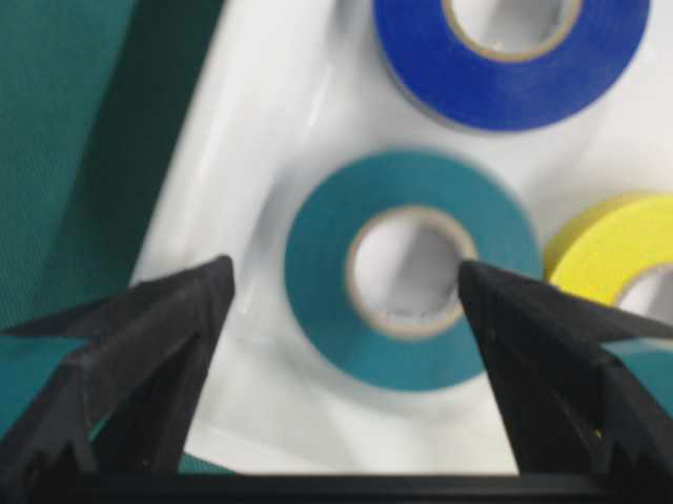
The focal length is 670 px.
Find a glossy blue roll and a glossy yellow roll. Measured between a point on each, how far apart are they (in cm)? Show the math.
Glossy blue roll: at (510, 67), depth ≈ 17.9 cm
Glossy yellow roll: at (611, 247), depth ≈ 18.2 cm
Difference across the image ≈ 5.6 cm
Depth difference = 18.2 − 17.9 = 0.3 cm
Straight-line distance = √(difference across the image² + depth difference²) = √(5.6² + 0.3²) = 5.6 cm
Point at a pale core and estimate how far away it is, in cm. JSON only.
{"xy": [411, 272], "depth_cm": 20.4}
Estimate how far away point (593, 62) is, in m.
0.18
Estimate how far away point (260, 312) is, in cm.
20.8
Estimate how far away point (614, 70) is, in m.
0.18
